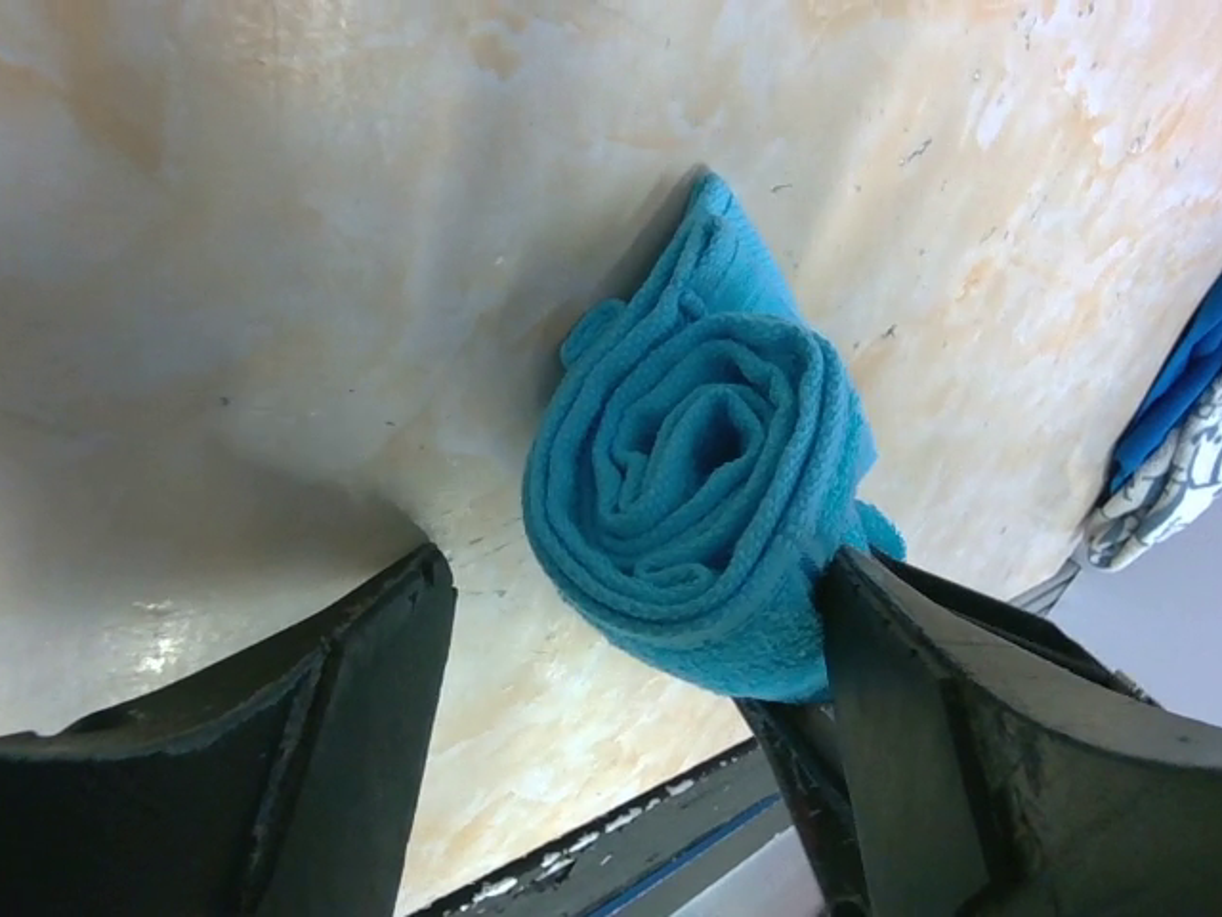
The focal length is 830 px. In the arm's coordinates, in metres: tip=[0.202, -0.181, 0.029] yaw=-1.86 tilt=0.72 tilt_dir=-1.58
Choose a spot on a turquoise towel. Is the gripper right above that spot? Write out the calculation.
Turquoise towel: at (703, 449)
Going straight down, the gripper lands at: (550, 496)
Gap right in the image: about 0.010 m
Gap up in the image: about 0.026 m
Image right, in the arm's axes = (cos(yaw), sin(yaw)) = (cos(-1.86), sin(-1.86)) = (-0.285, -0.958)
Image up, in the arm's axes = (-sin(yaw), cos(yaw)) = (0.958, -0.285)
Move = gap right * image right + gap up * image up = 0.010 * (-0.285, -0.958) + 0.026 * (0.958, -0.285) = (0.022, -0.017) m
New position = tip + move = (0.202, -0.181) + (0.022, -0.017) = (0.224, -0.198) m
Distance to move = sqrt(0.022^2 + (-0.017)^2) = 0.028 m
Lined up (within 0.02 m)? 0.028 >= 0.02, so no
